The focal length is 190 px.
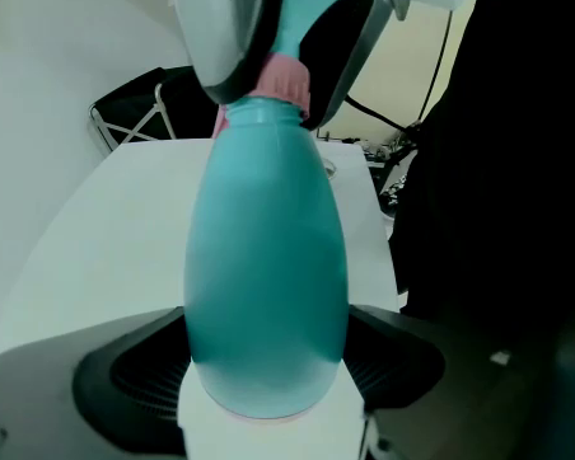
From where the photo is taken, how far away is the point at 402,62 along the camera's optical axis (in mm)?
1124

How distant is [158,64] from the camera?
101.2cm

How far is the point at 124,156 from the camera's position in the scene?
0.345 metres

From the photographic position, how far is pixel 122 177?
11.92 inches

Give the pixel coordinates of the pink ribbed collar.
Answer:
(286, 83)

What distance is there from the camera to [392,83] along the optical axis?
128.5 centimetres

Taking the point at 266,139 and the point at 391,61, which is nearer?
the point at 266,139

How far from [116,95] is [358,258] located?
4.627 feet

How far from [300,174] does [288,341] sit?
0.169ft

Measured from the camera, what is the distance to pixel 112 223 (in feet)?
0.779

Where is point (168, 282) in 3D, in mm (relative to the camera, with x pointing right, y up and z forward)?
(-136, -63, 194)

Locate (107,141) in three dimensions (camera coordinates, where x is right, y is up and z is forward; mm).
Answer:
(-1044, 506, 768)

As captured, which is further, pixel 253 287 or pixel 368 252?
pixel 368 252

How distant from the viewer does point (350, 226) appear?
25.2 cm

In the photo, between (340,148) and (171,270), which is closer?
(171,270)

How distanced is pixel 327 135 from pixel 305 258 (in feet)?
6.231

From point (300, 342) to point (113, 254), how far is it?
0.947 ft

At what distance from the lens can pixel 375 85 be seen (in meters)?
1.325
